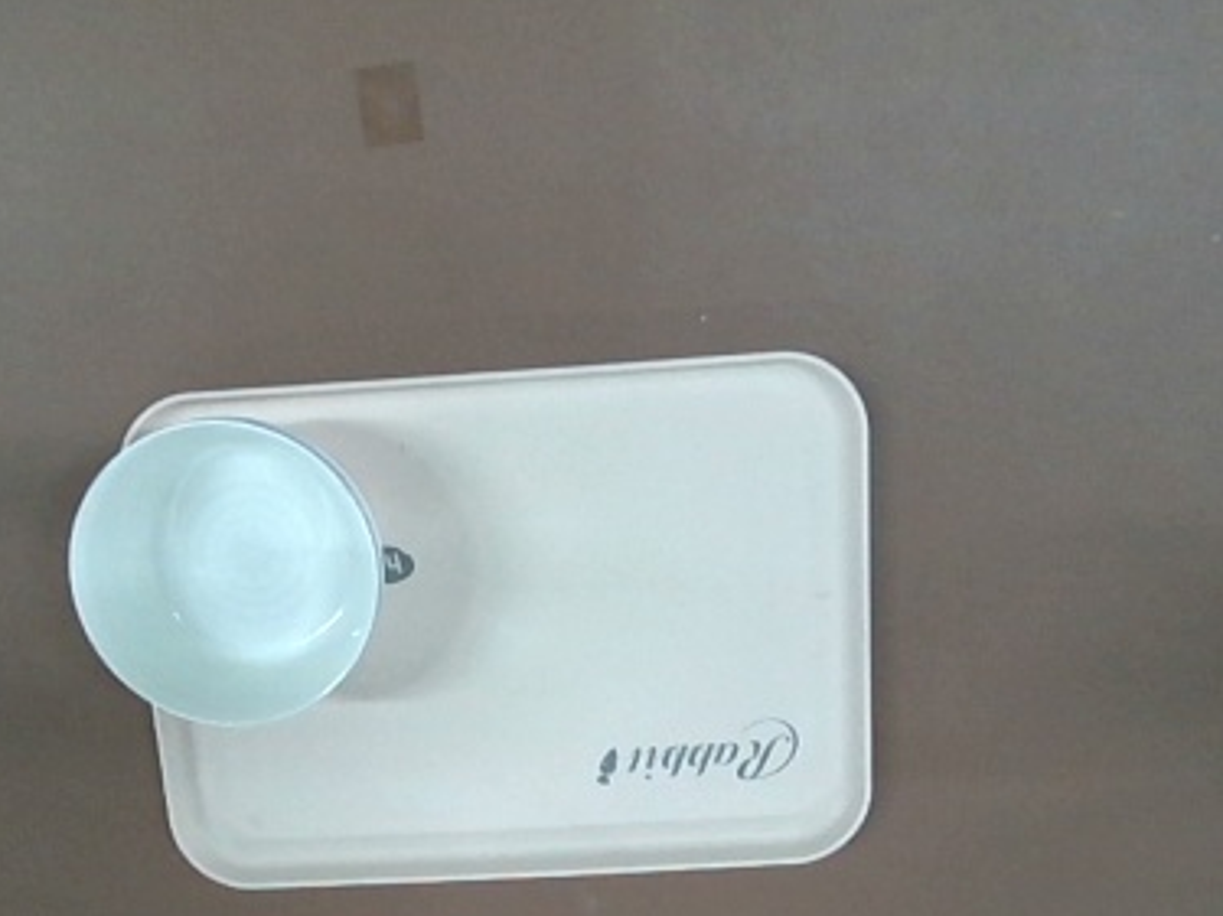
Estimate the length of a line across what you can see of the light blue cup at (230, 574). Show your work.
Physical span ≈ 12.0 cm
Opposite edges: (114, 458), (338, 682)
Apparent span = sqrt((338 - 114)^2 + (682 - 458)^2) = 317 px
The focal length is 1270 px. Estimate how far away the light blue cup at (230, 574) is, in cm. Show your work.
Distance = focal length * physical span / apparent span = 1270 * 12.0 / 317 = 48.1 cm
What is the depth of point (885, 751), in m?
0.546
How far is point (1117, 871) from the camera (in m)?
0.554
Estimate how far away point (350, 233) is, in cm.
50.5
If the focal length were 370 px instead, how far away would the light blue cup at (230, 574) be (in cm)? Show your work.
Distance = focal length * physical span / apparent span = 370 * 12.0 / 317 = 14.0 cm
